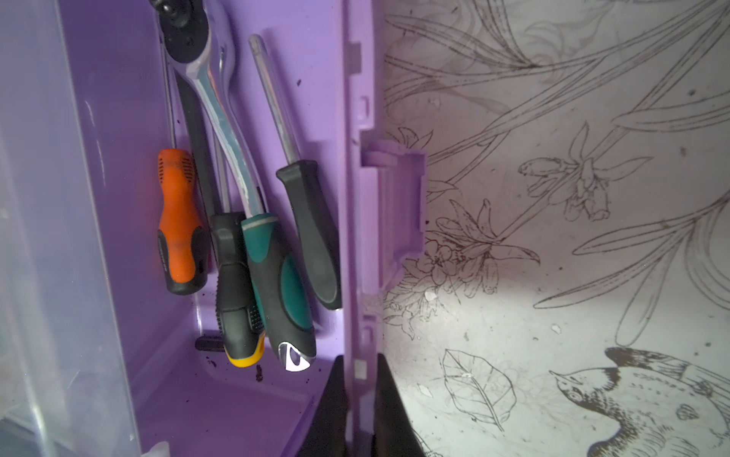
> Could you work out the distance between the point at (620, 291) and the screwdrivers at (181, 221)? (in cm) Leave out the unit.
22.2
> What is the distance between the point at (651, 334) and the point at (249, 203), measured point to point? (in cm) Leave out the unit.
20.0
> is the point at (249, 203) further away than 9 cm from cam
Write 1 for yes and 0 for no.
1
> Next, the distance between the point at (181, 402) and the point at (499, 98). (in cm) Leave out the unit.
23.5
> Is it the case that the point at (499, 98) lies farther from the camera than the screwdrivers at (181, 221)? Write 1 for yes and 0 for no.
0
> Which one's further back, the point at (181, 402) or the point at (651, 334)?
point at (181, 402)
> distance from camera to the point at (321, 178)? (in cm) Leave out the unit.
13.9
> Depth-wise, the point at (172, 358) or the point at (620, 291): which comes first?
point at (620, 291)
